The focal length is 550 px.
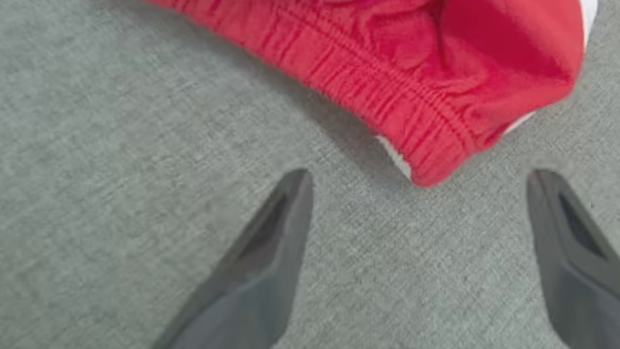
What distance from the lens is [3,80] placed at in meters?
0.139

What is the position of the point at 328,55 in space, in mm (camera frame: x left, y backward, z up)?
(-4, -136, 30)

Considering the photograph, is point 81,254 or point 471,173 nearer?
point 81,254

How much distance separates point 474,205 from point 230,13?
0.085m

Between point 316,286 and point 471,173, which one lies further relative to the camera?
point 471,173

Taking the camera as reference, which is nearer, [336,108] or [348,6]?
[348,6]

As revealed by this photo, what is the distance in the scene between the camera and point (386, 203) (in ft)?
0.484

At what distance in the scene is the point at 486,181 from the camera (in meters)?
0.157

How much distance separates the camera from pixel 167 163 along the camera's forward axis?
0.455 feet

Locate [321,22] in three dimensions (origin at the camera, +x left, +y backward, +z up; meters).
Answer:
(-0.003, -0.135, 0.038)

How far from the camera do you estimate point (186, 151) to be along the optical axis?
141 mm

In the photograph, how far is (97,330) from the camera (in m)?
0.123

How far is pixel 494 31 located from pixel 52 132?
108 millimetres

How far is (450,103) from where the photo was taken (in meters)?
0.133

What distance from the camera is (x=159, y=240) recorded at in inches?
5.19

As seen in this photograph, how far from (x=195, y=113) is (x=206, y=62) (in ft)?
0.053

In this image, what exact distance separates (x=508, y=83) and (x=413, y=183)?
3.9 centimetres

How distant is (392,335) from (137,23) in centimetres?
10.5

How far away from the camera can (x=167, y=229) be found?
13.3cm

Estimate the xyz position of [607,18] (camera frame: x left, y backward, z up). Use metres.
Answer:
(-0.122, -0.202, 0.064)

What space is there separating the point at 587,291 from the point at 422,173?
65 millimetres
